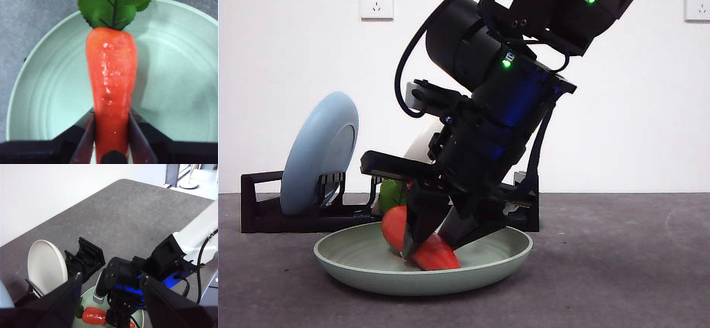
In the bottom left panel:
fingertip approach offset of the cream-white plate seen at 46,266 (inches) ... 12.9
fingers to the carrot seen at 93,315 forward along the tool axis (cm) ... 18.8
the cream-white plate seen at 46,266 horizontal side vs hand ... left
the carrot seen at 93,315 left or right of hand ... left
